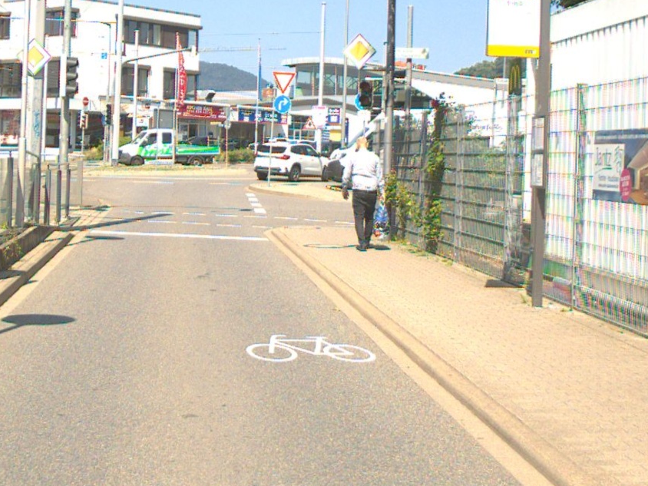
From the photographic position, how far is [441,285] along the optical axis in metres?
13.8

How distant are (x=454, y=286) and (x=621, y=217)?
2.92 metres

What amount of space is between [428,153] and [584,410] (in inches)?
442

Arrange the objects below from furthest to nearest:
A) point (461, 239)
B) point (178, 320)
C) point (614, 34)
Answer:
point (461, 239) > point (614, 34) > point (178, 320)

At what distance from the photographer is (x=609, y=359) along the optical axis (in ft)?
29.9

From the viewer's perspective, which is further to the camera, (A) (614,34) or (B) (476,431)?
(A) (614,34)

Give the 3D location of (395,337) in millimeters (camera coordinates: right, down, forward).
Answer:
(579, 734, 10340)

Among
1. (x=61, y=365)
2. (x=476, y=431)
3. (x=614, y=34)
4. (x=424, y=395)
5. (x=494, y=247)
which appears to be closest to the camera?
(x=476, y=431)

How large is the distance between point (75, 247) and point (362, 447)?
39.7 feet

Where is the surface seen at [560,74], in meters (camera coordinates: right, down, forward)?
(2.73, -1.87, 14.52)

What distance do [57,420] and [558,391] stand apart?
10.1ft

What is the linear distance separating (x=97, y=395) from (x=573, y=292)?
6.06 m

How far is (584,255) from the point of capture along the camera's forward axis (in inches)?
477

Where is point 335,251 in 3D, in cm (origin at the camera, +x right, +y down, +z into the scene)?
(16, 12, 1858)

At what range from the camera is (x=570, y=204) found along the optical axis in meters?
14.2

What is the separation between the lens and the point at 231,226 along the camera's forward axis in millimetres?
24523

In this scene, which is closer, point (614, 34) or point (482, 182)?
point (614, 34)

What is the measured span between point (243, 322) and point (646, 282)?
3.41 metres

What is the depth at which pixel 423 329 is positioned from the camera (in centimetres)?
1038

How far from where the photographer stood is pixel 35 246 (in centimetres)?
1656

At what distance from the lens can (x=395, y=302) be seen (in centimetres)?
1226

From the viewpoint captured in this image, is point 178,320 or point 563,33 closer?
point 178,320

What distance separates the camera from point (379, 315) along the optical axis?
11.5 m
